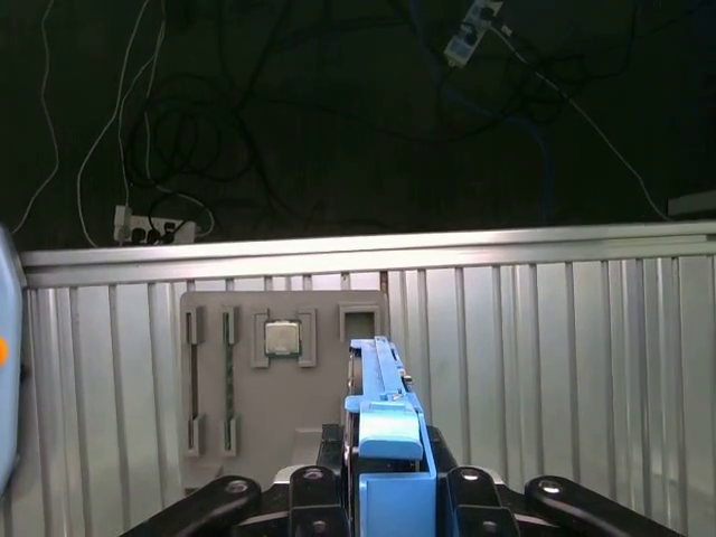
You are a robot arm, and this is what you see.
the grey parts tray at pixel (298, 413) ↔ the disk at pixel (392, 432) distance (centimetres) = 35.7
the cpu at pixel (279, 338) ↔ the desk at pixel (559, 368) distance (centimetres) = 30.2
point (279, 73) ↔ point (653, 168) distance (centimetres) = 117.3
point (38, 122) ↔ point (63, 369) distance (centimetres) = 116.2
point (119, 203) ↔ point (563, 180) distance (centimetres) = 132.0
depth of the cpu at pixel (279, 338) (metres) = 0.441
